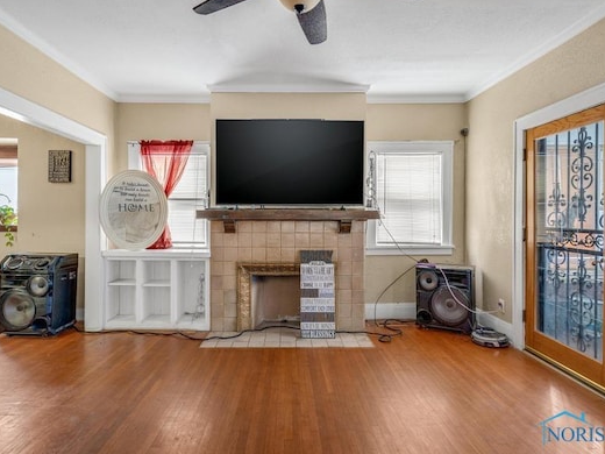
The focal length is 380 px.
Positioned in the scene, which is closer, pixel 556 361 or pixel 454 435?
pixel 454 435

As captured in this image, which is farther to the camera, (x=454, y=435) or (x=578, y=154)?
(x=578, y=154)

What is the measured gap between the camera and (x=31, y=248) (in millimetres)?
4243

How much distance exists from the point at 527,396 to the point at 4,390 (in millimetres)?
3591

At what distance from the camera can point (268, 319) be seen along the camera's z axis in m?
4.22

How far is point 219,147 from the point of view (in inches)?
149

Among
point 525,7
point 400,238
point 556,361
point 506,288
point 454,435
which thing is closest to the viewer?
point 454,435

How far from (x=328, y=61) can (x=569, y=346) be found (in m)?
3.04

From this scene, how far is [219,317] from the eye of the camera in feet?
12.8

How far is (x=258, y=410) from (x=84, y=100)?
129 inches

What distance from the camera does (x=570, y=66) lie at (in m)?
2.84

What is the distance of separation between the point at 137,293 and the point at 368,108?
3.29m

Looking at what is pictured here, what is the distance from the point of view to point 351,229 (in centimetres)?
396

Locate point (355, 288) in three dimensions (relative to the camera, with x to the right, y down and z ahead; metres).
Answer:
(0.55, 0.63, 3.97)

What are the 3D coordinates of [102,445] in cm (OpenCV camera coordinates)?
(-105, 115, 200)

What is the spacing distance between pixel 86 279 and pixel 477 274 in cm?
421

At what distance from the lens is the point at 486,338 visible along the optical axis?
11.8 ft

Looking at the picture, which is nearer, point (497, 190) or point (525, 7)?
point (525, 7)

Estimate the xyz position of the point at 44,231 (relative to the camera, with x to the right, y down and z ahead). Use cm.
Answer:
(-290, 4, 420)

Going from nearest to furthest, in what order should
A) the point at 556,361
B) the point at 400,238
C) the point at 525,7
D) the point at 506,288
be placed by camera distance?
the point at 525,7, the point at 556,361, the point at 506,288, the point at 400,238

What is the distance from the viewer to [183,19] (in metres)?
2.62

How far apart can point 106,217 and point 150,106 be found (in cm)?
148

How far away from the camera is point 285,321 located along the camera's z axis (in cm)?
422
